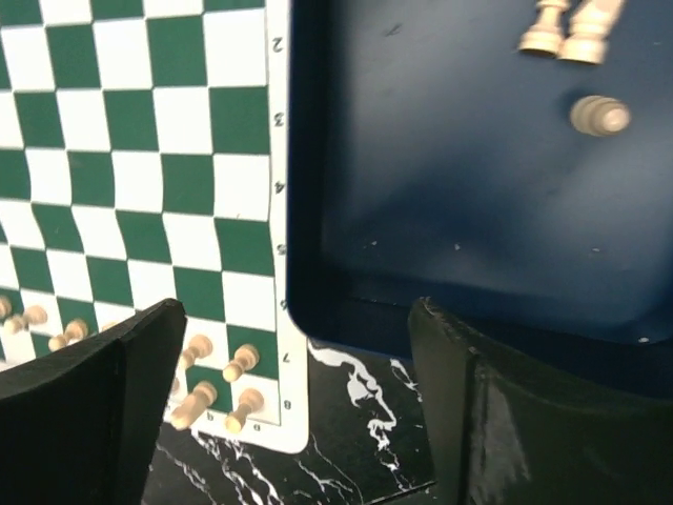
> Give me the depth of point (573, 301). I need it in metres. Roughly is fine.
roughly 0.23 m
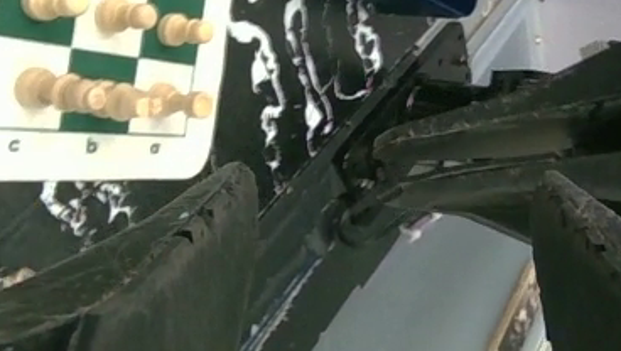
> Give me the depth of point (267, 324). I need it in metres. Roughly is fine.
roughly 0.48 m
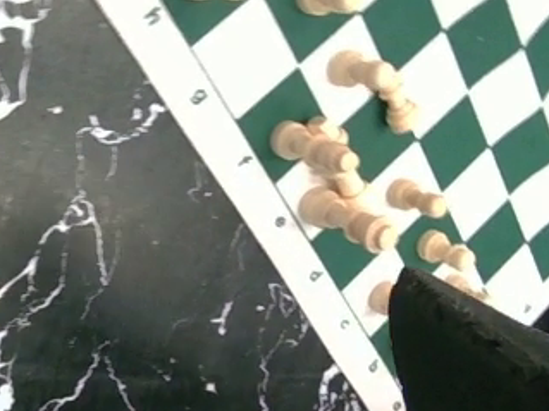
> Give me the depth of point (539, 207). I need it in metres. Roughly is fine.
roughly 0.44 m
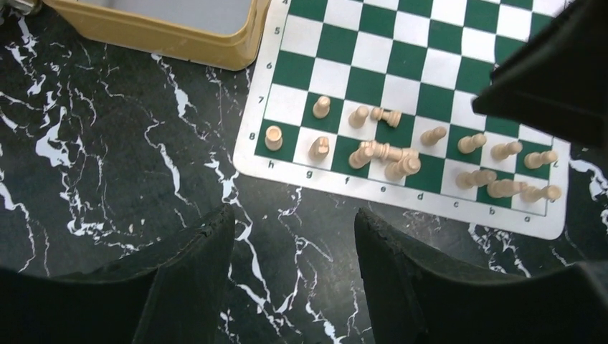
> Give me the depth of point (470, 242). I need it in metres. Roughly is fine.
roughly 0.30 m
